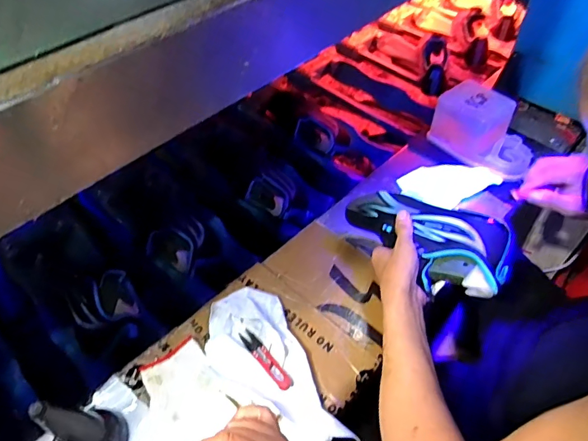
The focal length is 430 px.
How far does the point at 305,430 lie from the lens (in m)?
0.53

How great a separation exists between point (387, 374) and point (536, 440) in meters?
0.17

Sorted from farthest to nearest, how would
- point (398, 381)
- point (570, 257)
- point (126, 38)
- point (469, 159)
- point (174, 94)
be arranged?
point (570, 257) > point (469, 159) > point (398, 381) > point (174, 94) > point (126, 38)

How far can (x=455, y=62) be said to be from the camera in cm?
114.8

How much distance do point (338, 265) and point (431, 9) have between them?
1.07 metres

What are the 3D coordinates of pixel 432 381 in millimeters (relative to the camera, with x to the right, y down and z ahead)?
(151, 174, 466)

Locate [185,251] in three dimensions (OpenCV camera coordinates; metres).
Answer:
(-0.183, 0.053, 0.743)

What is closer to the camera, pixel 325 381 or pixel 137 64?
pixel 137 64

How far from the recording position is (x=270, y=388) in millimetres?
573

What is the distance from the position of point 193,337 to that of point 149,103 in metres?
0.36

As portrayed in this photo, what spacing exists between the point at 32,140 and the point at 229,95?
0.19m

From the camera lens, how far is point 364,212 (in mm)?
651

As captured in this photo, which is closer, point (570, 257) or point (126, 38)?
point (126, 38)

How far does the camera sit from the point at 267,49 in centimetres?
44.2

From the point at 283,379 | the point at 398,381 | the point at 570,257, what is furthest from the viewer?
the point at 570,257

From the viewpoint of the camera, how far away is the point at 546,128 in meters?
0.91

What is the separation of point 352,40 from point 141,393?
3.415 feet

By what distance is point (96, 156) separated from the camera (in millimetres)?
371

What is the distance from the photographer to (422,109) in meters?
1.06

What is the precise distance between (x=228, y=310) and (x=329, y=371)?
170 mm

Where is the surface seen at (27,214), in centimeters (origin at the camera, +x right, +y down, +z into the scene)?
(-21.1, -0.5, 35.0)

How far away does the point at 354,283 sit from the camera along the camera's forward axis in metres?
0.68
